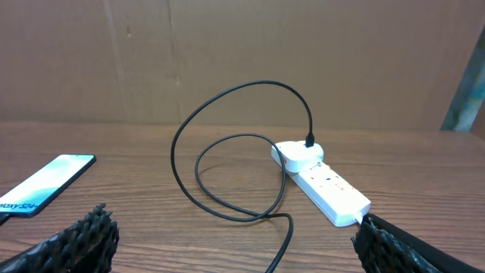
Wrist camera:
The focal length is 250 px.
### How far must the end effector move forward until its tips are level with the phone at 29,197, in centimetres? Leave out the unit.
22

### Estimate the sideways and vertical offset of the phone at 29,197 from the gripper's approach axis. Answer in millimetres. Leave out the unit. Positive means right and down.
(-321, 167)

